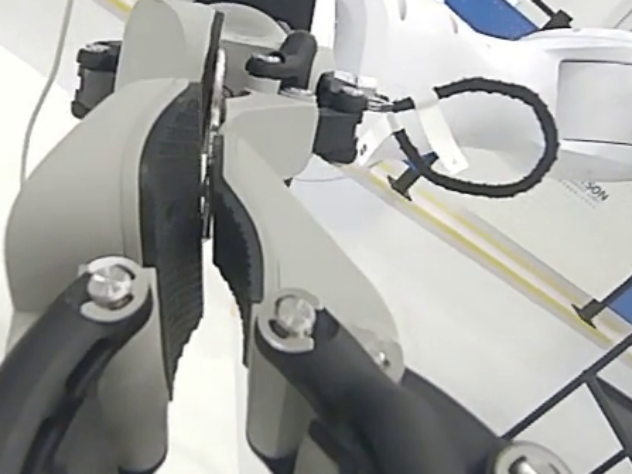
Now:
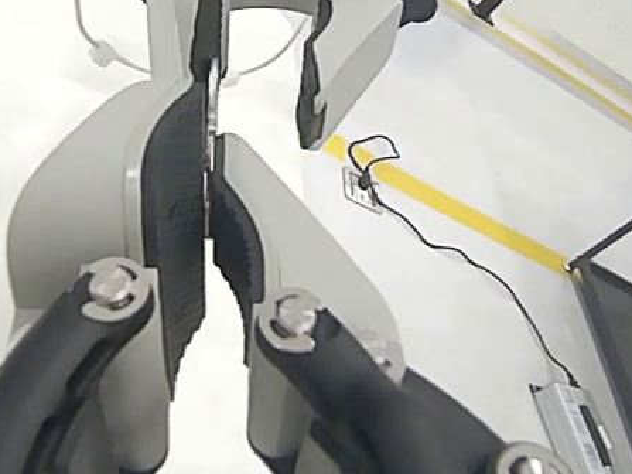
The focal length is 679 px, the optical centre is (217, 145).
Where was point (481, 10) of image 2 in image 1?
[399, 185]
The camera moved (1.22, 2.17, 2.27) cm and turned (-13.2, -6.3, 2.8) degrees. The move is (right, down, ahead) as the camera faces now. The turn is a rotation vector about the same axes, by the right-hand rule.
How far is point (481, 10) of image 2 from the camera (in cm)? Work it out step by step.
Same point in image 1: (399, 185)
Lens distortion: small
With the camera's turn undone = (399, 185) rotated by (13.2, 6.3, -2.8) degrees = (483, 14)
Disparity in y = 14 - 10 = 4 px, too small to triangulate
Depth by eye ≈ 340.6 cm
